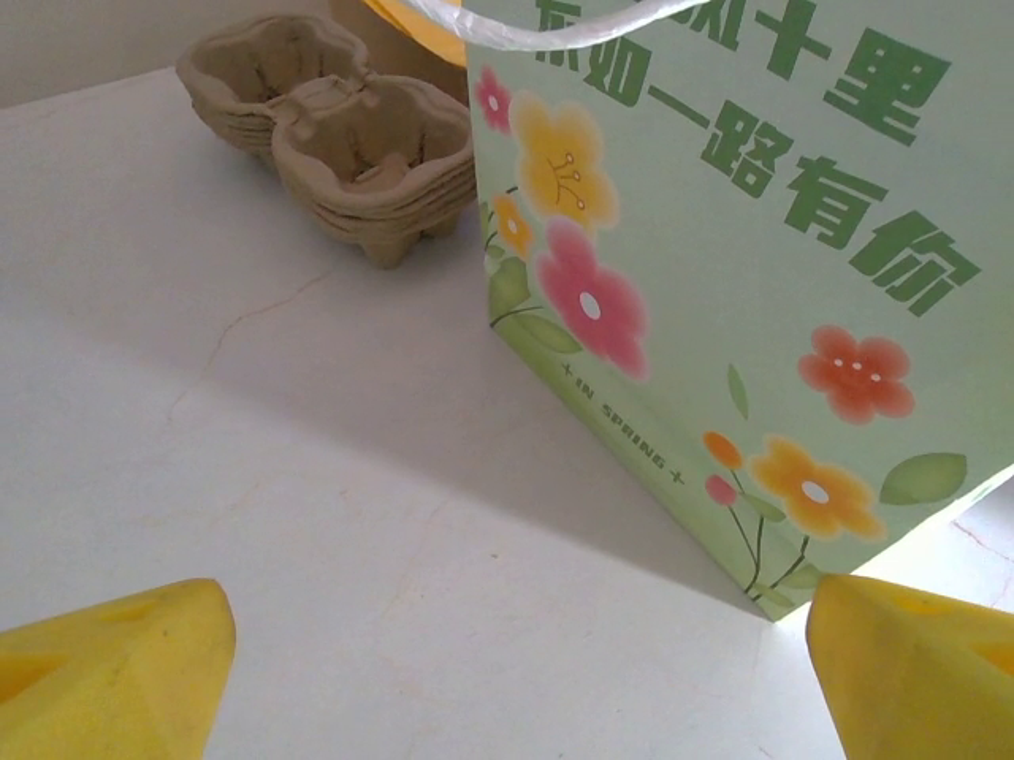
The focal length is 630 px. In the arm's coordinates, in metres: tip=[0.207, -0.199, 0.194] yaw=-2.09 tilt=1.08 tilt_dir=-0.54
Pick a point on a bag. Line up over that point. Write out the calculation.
Bag: at (748, 228)
Where the gripper would land: (500, 745)
Gap right in the picture ≈ 0.064 m
Gap up in the picture ≈ 0.104 m
Picture right, in the arm's axes = (cos(yaw), sin(yaw)) = (cos(-2.09), sin(-2.09)) = (-0.496, -0.868)
Picture up, in the arm's axes = (-sin(yaw), cos(yaw)) = (0.868, -0.496)
Move = gap right * picture right + gap up * picture up = 0.064 * (-0.496, -0.868) + 0.104 * (0.868, -0.496) = (0.059, -0.107) m
Target = tip + move = (0.207, -0.199) + (0.059, -0.107) = (0.266, -0.306) m
Distance to move = sqrt(0.059^2 + (-0.107)^2) = 0.122 m
Lined up to begin with (within 0.02 m)? 0.122 >= 0.02, so no
